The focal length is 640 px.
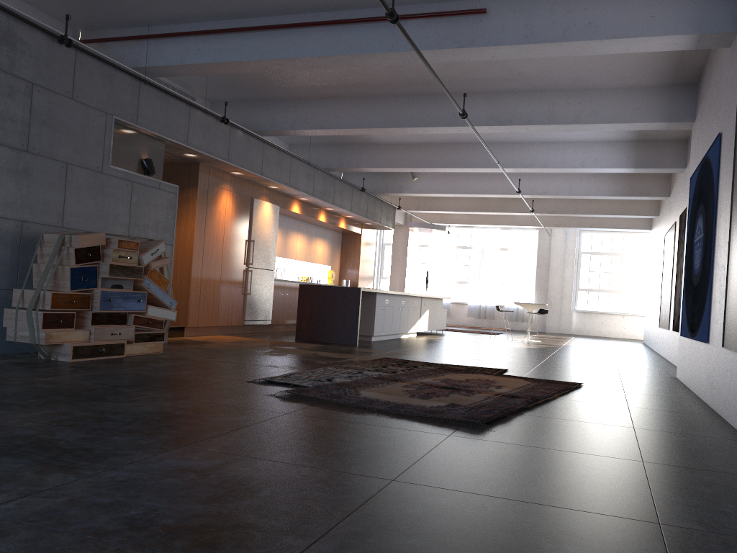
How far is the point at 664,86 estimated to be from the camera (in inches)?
343

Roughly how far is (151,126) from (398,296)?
20.3 ft

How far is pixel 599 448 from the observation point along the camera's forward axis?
12.5 ft

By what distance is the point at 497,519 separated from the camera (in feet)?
7.91

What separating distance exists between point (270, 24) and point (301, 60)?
0.57 m

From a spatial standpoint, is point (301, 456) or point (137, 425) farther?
point (137, 425)

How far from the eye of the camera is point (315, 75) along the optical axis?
9.24 metres

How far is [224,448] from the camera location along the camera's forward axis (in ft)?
10.5

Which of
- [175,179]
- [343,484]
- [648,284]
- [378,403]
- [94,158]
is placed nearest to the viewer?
[343,484]

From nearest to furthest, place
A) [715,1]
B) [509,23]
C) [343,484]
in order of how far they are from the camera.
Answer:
1. [343,484]
2. [715,1]
3. [509,23]

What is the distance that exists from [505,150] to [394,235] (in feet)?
32.7

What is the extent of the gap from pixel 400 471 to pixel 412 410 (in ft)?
5.10

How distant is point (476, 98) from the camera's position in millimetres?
9535

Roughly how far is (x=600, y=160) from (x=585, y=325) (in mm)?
12030

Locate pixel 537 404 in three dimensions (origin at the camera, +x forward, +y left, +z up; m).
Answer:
(5.41, -1.20, -0.97)

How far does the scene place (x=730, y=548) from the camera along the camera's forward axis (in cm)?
227

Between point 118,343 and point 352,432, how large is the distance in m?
3.91

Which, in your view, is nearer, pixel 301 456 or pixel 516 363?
pixel 301 456

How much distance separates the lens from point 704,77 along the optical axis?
7876 mm

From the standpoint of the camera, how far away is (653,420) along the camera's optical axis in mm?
4956

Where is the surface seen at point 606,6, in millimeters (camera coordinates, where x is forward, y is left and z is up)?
(6213, -2052, 2770)

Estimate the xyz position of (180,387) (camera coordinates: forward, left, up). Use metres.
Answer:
(5.02, 1.69, -0.76)

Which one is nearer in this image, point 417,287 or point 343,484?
point 343,484
